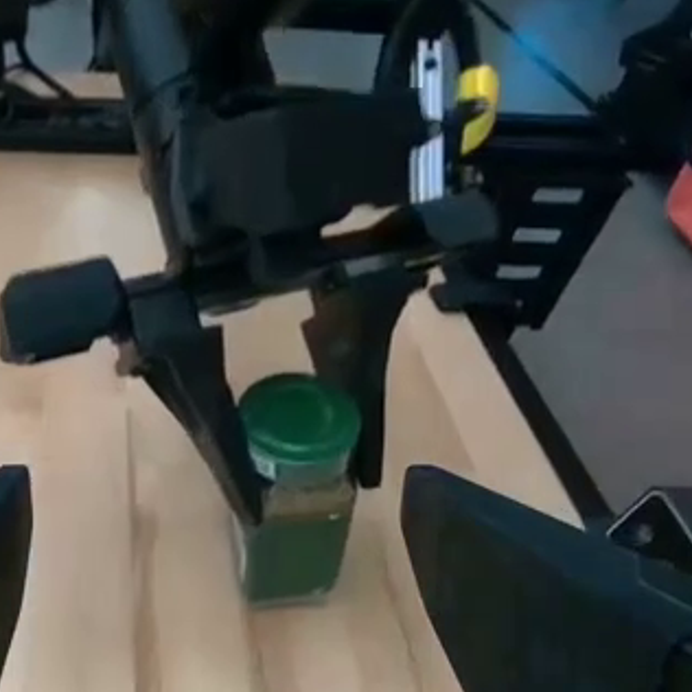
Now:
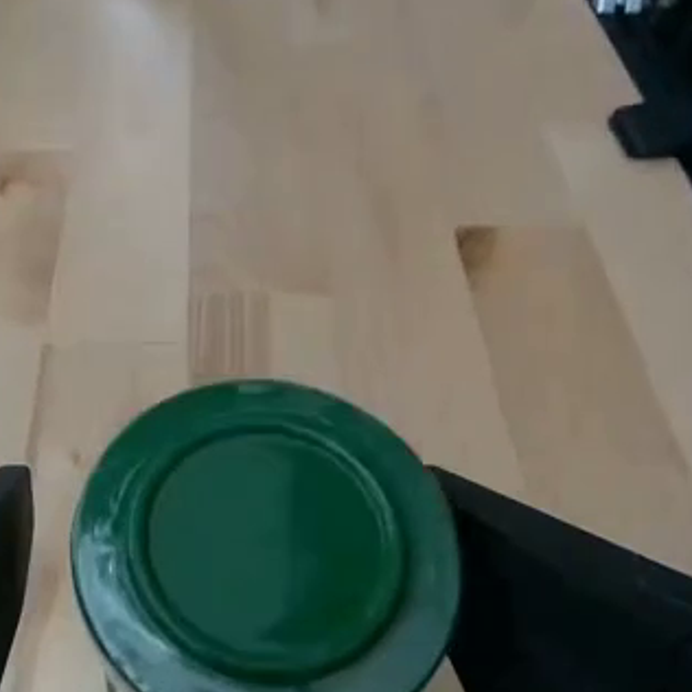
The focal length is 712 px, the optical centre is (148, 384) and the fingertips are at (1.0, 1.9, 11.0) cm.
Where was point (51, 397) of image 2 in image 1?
[138, 435]
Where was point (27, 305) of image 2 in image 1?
[111, 384]
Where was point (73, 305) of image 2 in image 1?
[140, 385]
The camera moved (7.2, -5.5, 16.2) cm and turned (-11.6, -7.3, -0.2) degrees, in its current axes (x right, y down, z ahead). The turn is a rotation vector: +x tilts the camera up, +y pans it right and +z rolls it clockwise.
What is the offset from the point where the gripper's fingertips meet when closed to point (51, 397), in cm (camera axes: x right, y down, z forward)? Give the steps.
In image 1: (138, 435)
Lens distortion: small
Without the rotation = (138, 435) rotated by (11.6, 7.3, 0.2) degrees = (230, 290)
Shift in x = 230 − 51 = 179 px
Pixels from centre = 230 − 148 = 82 px
Depth = (focal length × move right − pixels from centre × move ahead) / shift = (712 × 7.2 − 82 × 16.2) / 179 = (5126.4 − 1328.4) / 179 = 3798 / 179 = 21.2 cm
Right of the camera = (x − centre x) × depth / focal length = (51 − 148) × 21.2 / 712 = -2.9 cm
Down from the camera = (y − centre y) × depth / focal length = (397 − 384) × 21.2 / 712 = 0.4 cm
From the fingertips = (right, down, depth) − fingertips = (-2.9, 0.4, 21.2) − (1.0, 1.9, 11.0) = (-3.9, -1.5, 10.2) cm
If I closed now, would that point be between the fingertips? no
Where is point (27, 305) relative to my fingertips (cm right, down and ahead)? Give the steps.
In image 1: (111, 384)
Lens distortion: small
Without the rotation = (111, 384) rotated by (11.6, 7.3, 0.2) degrees = (203, 238)
Shift in x = 203 − 27 = 176 px
Pixels from centre = 203 − 148 = 55 px
Depth = (focal length × move right − pixels from centre × move ahead) / shift = (712 × 7.2 − 55 × 16.2) / 176 = (5126.4 − 891) / 176 = 4235.4 / 176 = 24.1 cm
Right of the camera = (x − centre x) × depth / focal length = (27 − 148) × 24.1 / 712 = -4.1 cm
Down from the camera = (y − centre y) × depth / focal length = (305 − 384) × 24.1 / 712 = -2.7 cm
From the fingertips = (right, down, depth) − fingertips = (-4.1, -2.7, 24.1) − (1.0, 1.9, 11.0) = (-5.1, -4.6, 13.1) cm
If I closed now, would that point be between the fingertips? no
